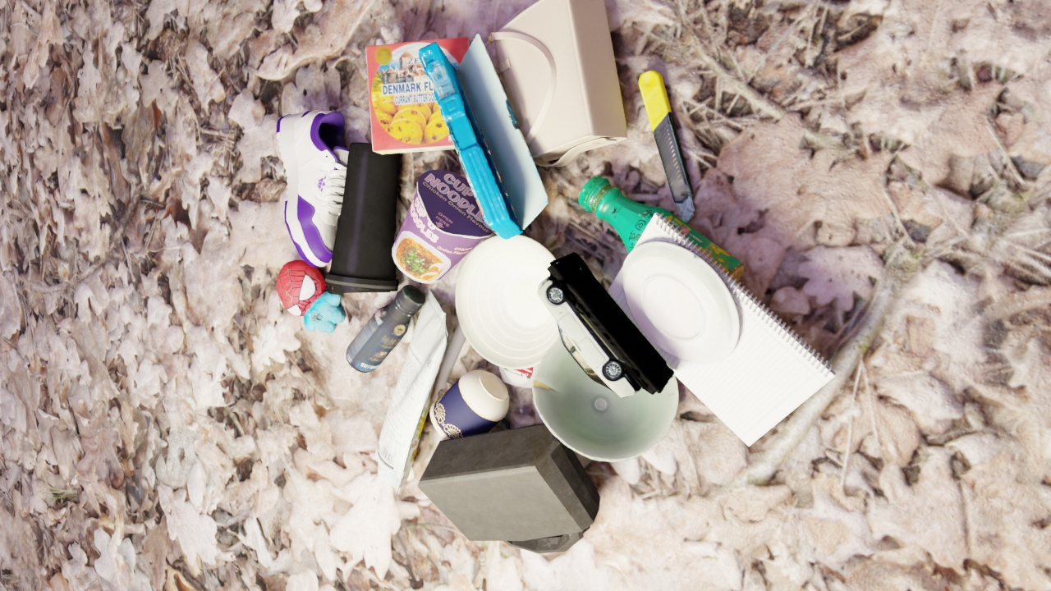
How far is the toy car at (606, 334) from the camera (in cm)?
88.5
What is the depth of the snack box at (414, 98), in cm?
102.7
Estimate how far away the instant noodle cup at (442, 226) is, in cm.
102.5
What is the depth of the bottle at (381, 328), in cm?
112.6
